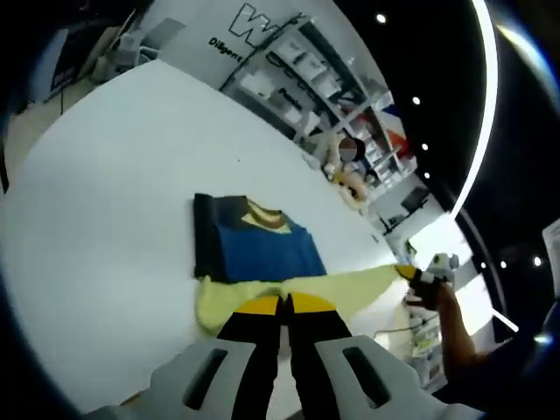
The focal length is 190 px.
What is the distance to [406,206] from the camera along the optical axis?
205.9 cm

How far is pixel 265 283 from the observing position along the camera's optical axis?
30.5cm

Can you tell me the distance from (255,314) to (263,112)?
2736 millimetres

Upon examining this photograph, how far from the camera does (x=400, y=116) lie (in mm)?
3323

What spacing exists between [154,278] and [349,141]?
172.6 cm

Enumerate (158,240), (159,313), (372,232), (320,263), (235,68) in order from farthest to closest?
(235,68) → (372,232) → (320,263) → (158,240) → (159,313)

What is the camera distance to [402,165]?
4.31m

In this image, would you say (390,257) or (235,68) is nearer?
(390,257)

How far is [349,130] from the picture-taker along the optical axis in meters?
2.56

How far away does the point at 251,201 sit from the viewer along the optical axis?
427mm

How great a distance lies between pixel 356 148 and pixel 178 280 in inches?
66.40

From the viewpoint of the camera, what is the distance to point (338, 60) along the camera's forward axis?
176.4 cm

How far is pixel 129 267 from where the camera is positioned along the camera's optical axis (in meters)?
0.16

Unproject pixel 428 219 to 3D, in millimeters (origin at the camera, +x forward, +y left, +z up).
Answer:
(4422, -4379, -287)

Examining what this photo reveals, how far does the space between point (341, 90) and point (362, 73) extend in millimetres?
568

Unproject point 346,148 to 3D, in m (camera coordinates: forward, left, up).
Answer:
(1.554, -0.565, 0.555)

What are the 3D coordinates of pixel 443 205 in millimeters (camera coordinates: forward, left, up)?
(4214, -4928, 142)

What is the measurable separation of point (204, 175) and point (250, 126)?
20.45 inches

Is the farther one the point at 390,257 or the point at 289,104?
the point at 289,104

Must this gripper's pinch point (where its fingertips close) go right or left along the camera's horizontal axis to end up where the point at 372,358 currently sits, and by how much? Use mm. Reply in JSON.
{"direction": "right", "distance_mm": 33}

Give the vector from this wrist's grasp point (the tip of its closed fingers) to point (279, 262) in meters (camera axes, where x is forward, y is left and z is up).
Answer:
(0.239, 0.007, -0.056)

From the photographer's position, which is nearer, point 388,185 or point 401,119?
point 401,119

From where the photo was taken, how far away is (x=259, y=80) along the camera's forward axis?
5.769 ft

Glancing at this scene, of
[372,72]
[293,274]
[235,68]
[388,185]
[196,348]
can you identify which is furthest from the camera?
[388,185]

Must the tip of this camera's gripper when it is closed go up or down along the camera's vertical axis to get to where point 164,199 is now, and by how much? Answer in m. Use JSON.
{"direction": "up", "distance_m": 0.068}

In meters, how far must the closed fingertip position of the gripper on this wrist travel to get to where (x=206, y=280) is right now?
0.15

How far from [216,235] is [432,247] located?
5.92 meters
